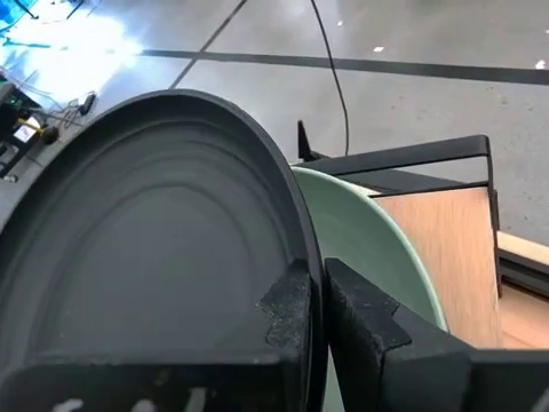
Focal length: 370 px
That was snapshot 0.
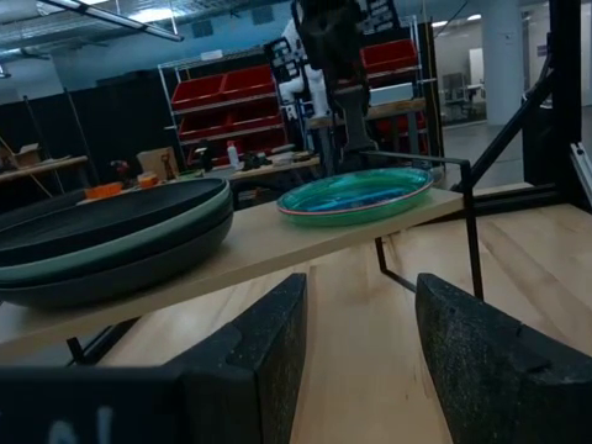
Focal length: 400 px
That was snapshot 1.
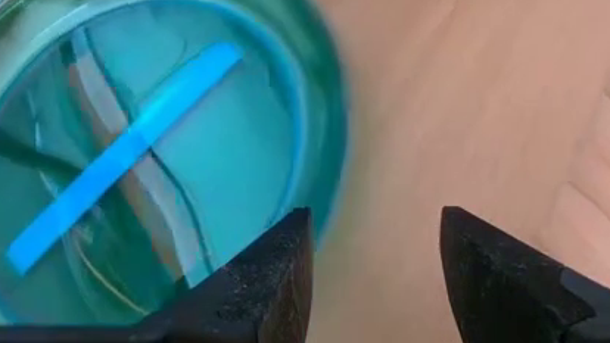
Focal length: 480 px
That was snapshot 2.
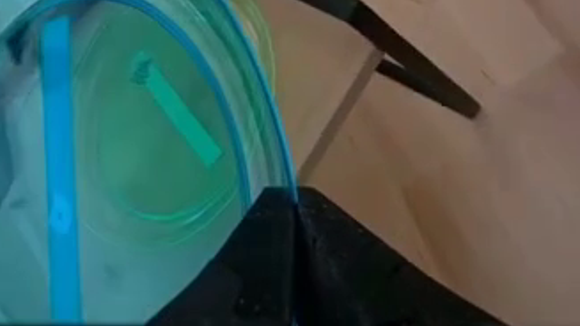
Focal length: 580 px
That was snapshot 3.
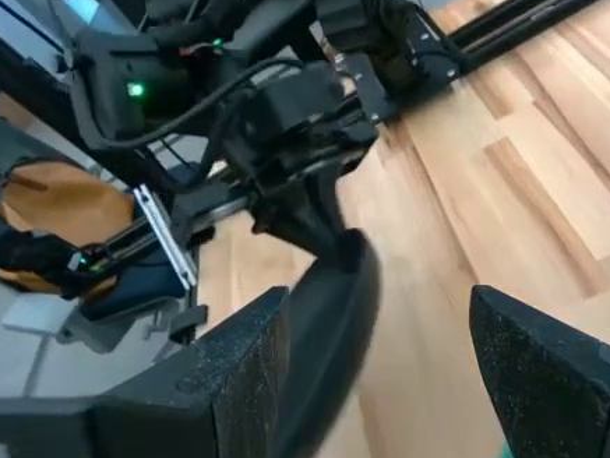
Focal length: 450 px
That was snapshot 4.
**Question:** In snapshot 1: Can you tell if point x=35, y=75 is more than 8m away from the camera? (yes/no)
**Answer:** No

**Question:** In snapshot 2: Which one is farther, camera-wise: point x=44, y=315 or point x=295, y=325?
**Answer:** Point x=44, y=315 is further.

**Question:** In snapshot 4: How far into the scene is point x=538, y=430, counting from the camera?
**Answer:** 0.07m from the camera.

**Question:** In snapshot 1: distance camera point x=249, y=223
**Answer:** I'd estimate 0.42m.

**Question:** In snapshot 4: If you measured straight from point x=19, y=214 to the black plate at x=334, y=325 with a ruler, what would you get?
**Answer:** 1.23m

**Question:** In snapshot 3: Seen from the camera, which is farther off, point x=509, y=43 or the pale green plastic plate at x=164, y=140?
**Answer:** Point x=509, y=43 is further.

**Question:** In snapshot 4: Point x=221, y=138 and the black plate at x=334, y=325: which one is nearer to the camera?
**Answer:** The black plate at x=334, y=325 is closer to the camera.

